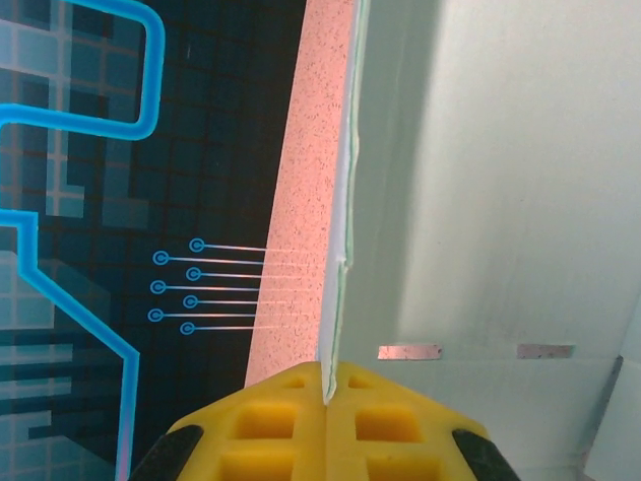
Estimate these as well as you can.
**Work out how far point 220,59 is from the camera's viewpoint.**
42.2 centimetres

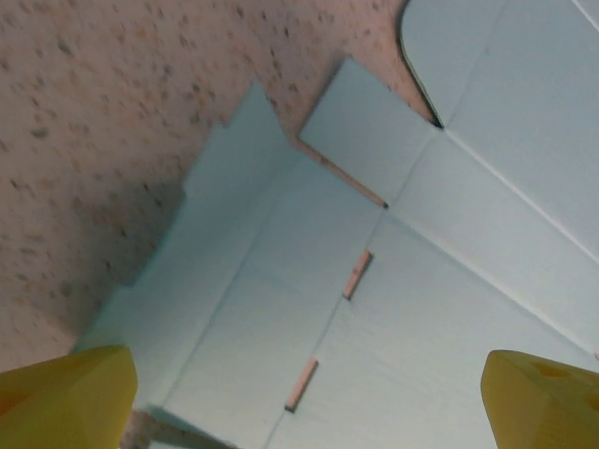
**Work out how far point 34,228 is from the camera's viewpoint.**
11.3 centimetres

